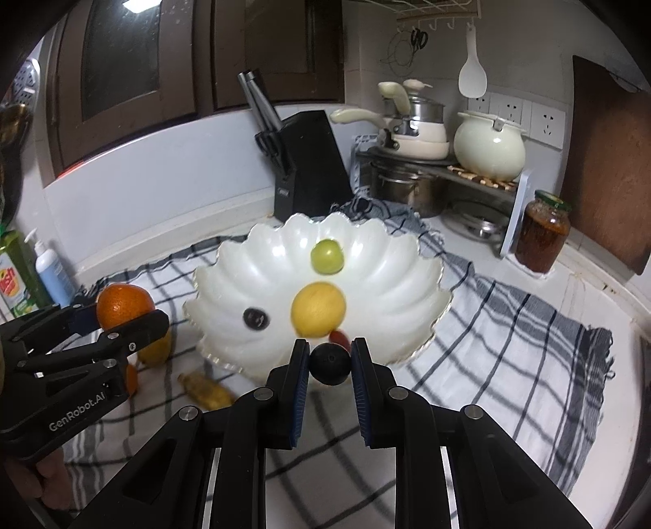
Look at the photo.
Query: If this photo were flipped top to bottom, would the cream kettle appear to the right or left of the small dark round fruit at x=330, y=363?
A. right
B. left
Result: A.
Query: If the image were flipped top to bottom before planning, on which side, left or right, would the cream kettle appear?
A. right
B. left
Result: A.
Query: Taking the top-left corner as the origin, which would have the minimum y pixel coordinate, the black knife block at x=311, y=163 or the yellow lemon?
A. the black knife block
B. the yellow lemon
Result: A.
